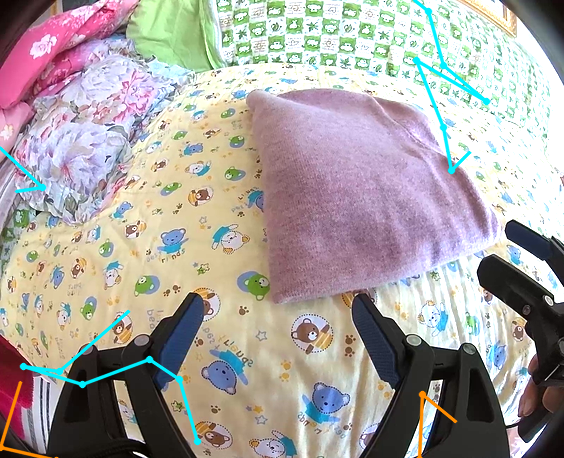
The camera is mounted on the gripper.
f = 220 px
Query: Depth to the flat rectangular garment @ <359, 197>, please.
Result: 15.0 centimeters
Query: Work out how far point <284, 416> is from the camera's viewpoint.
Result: 11.6 centimeters
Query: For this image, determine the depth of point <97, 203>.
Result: 24.5 centimeters
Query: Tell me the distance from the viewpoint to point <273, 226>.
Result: 16.4 centimeters
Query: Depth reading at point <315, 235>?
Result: 14.9 centimeters
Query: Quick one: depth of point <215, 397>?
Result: 12.4 centimeters
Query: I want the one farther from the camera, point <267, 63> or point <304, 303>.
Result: point <267, 63>
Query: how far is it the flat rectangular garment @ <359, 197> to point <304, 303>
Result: 9.1 centimeters
